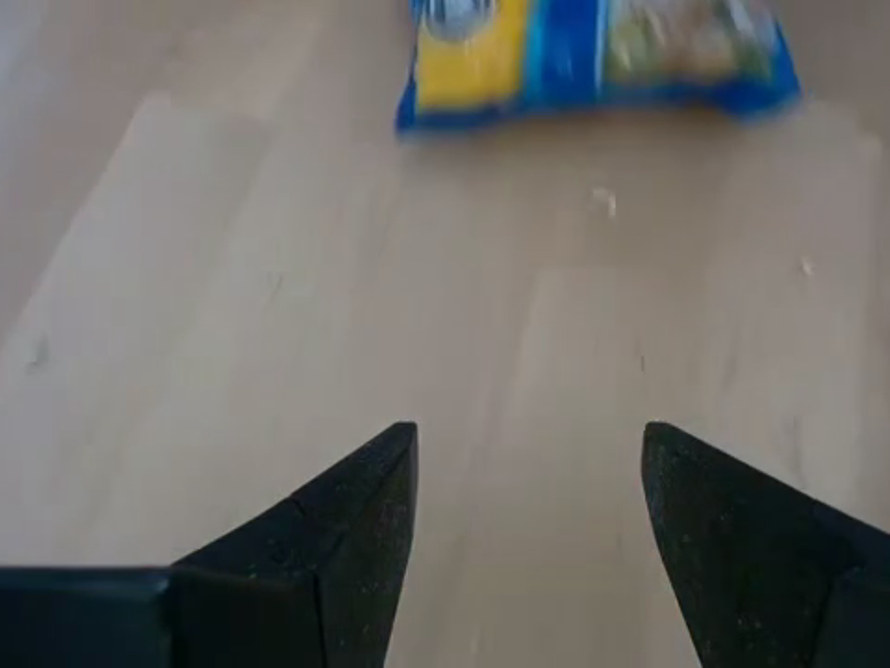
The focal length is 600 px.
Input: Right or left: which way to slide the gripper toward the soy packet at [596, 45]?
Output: From what I can see, right.
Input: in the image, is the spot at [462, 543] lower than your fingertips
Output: Yes.
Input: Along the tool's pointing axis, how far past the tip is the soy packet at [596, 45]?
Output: 99 millimetres more.
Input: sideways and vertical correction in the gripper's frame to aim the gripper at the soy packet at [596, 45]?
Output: The gripper should go 26 millimetres to the right and 77 millimetres up.
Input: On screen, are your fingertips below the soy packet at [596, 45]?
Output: Yes.
